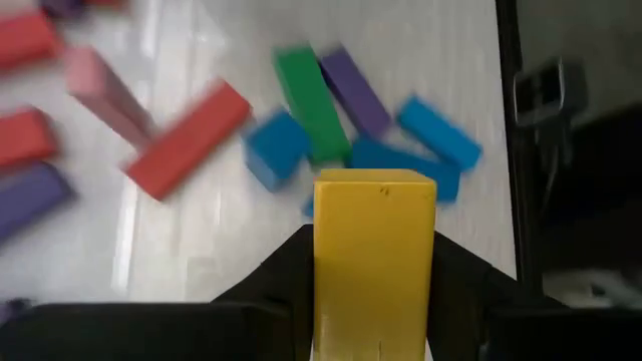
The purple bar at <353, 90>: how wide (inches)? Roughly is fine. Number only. 1
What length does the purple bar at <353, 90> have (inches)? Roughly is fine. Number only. 3
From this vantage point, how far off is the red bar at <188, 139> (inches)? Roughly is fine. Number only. 8
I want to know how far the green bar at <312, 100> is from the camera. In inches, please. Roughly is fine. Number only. 9
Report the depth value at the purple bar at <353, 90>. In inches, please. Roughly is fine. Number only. 10
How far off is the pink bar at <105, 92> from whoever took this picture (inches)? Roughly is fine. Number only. 6
